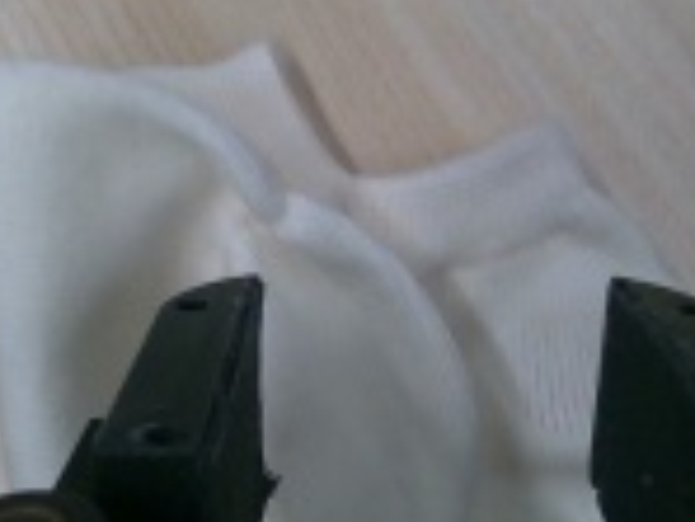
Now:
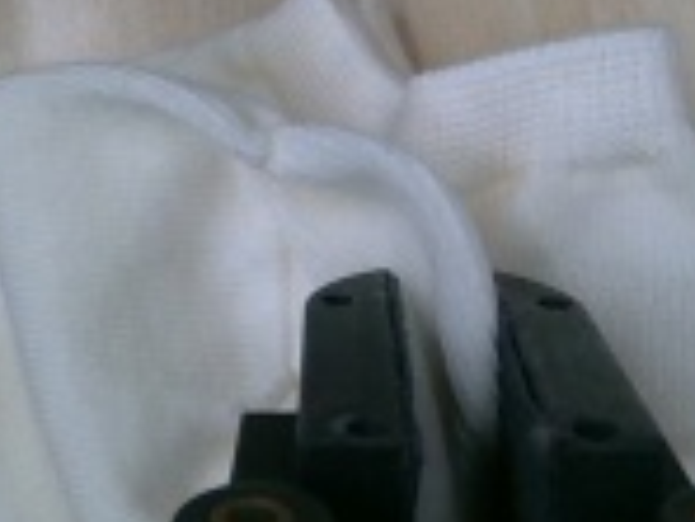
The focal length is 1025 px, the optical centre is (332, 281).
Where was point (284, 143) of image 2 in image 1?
moved
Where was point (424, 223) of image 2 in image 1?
moved
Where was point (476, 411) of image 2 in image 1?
moved
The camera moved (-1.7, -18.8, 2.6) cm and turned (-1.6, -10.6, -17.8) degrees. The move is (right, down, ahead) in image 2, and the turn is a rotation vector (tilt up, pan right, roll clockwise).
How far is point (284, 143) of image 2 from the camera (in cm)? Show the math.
In image 1: it moved, so can't triangulate
Depth by eye ~ 10.9 cm
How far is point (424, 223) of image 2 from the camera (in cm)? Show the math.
In image 1: it moved, so can't triangulate
Depth by eye ~ 9.9 cm
